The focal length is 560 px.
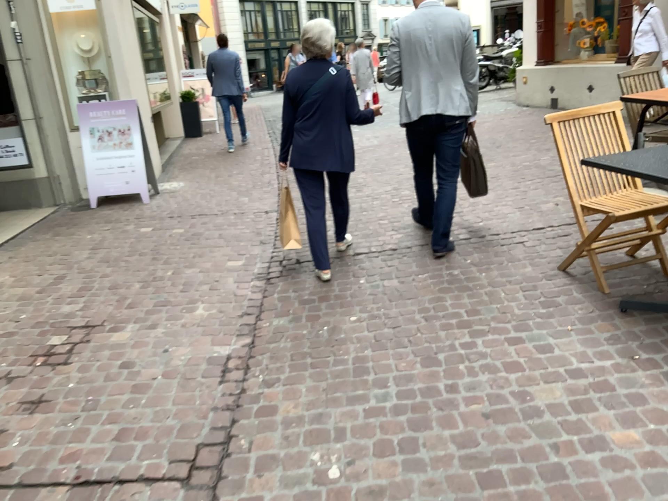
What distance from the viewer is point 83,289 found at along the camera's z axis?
3.83 meters

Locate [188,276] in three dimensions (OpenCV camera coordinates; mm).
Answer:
(-996, 183, 3945)

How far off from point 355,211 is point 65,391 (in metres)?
2.93

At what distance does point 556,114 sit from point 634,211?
27.1 inches

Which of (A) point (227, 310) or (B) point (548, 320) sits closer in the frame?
(B) point (548, 320)

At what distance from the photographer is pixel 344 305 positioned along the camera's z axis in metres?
3.27

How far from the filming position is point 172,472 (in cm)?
209

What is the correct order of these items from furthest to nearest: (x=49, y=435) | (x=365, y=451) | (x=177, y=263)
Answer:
(x=177, y=263), (x=49, y=435), (x=365, y=451)

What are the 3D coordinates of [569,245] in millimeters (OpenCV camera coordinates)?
(1555, -35, 3592)

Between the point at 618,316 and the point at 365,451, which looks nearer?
the point at 365,451

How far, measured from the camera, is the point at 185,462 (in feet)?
7.00

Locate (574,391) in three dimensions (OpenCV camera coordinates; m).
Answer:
(0.98, 0.56, 2.21)

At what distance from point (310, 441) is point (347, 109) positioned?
83.2 inches

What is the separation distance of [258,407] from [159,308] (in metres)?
1.34

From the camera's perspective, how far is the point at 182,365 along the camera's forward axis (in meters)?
2.81

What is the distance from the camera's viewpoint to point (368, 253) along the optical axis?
13.1 feet

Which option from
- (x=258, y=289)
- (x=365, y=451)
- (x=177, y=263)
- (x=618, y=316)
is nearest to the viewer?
(x=365, y=451)

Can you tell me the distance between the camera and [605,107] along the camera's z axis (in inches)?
125

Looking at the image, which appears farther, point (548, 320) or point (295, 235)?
point (295, 235)

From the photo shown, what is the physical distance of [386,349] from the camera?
2.72 m

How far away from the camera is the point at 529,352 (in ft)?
8.23

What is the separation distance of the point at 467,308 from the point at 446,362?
1.80ft

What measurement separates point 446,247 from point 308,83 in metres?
1.40
